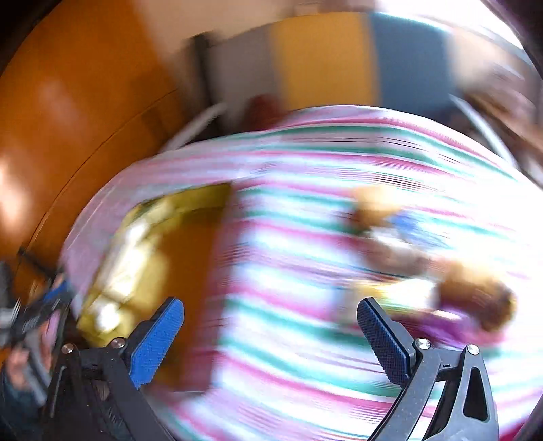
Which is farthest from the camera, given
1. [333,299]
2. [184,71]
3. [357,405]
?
[184,71]

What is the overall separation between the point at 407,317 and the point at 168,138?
1.51 m

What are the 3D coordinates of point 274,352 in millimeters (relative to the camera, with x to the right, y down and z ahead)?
(5, 116, 189)

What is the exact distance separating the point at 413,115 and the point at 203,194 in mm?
435

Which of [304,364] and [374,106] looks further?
[374,106]

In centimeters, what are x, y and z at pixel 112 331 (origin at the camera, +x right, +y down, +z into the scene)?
(-26.8, 15.9, 25.4)

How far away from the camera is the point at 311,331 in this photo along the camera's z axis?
0.19 m

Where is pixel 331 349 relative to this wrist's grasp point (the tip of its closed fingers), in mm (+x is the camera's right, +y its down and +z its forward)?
(58, 72, 47)

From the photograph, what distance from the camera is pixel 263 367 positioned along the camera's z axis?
0.597ft

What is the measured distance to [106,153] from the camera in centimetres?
81.9

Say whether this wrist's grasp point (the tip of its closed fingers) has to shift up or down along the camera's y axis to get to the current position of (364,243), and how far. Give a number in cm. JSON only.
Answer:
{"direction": "up", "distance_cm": 3.0}

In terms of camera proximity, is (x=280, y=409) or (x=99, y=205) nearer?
(x=280, y=409)

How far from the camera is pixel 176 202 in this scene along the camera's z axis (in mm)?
362

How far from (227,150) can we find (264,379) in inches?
18.37

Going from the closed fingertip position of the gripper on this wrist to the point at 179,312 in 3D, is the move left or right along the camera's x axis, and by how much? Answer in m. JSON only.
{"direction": "left", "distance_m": 0.050}

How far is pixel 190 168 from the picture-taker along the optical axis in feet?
1.58

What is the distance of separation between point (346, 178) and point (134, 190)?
1.976 ft

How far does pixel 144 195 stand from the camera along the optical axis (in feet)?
1.62

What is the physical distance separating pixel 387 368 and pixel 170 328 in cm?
10.2

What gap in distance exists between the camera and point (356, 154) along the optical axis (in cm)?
33.0

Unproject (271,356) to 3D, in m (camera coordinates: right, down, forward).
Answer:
(0.001, 0.120, 0.188)

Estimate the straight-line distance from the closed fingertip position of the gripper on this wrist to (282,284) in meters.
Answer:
0.11

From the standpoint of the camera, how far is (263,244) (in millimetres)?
272

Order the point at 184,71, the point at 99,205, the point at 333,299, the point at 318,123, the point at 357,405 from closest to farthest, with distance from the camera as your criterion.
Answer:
the point at 357,405 → the point at 333,299 → the point at 318,123 → the point at 99,205 → the point at 184,71

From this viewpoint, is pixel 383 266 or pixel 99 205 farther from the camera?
pixel 99 205

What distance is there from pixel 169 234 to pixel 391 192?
36.2cm

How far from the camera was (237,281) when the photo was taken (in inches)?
9.84
